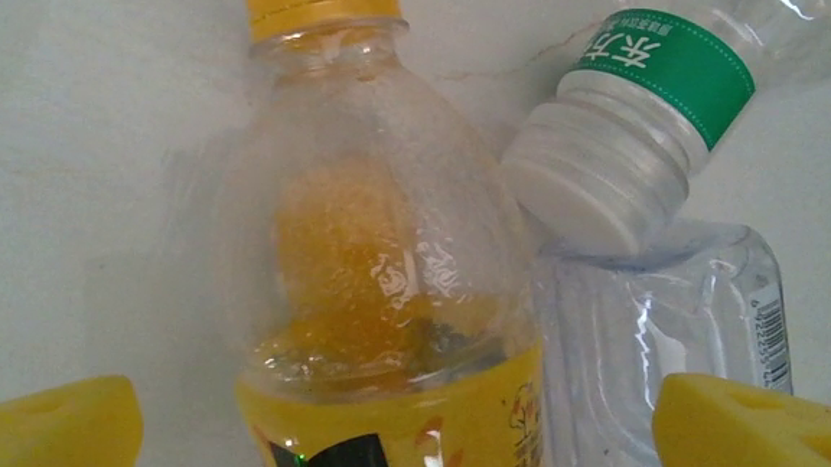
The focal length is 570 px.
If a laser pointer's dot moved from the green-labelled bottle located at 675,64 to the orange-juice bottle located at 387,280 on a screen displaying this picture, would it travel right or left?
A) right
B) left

B

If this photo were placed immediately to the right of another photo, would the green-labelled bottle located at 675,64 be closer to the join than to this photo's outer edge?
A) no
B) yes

A

